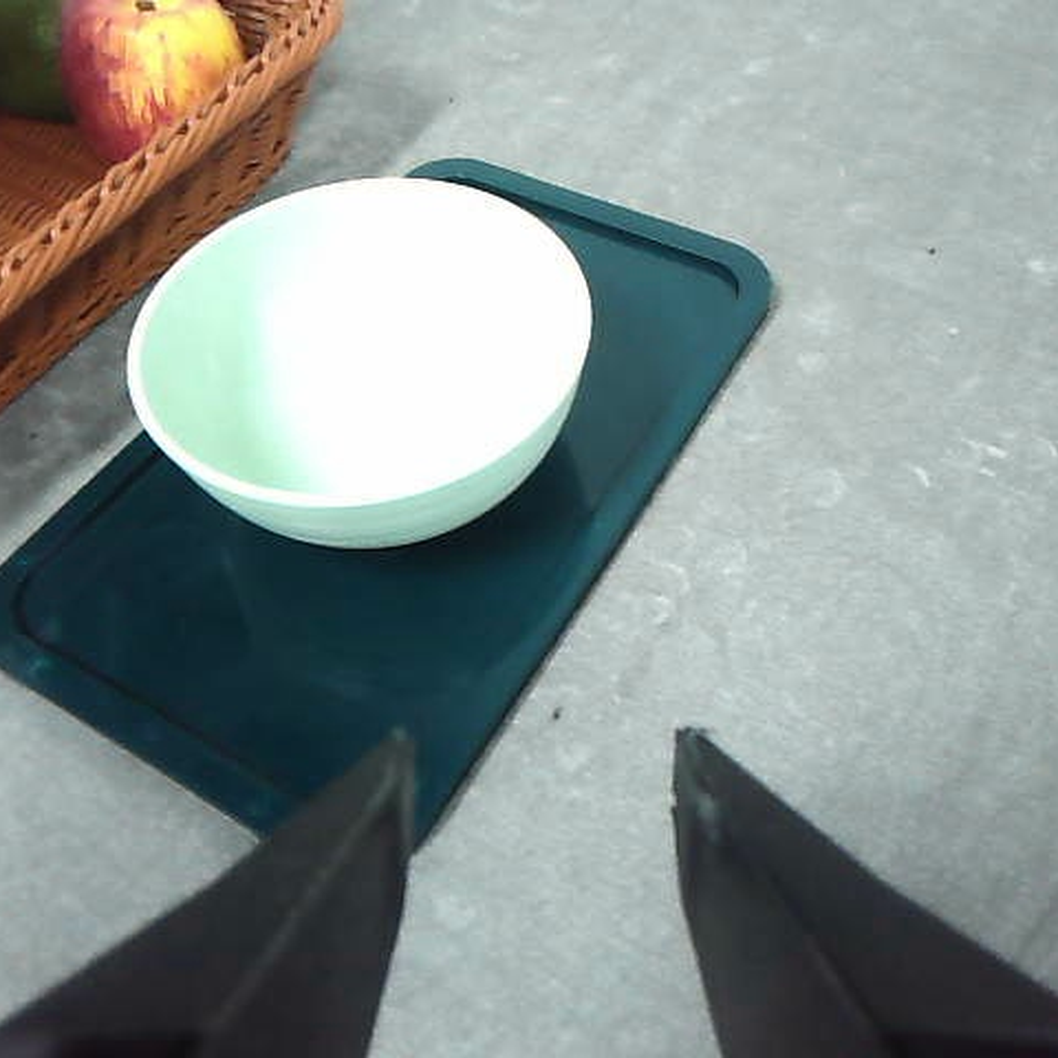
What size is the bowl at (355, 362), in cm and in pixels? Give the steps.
Real span ≈ 12.5 cm
Edge pixels: (128, 362), (583, 362)
Apparent span = 583 - 128 = 455 px
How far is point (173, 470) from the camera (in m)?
0.339
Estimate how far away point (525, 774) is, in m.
0.276
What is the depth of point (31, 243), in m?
0.317
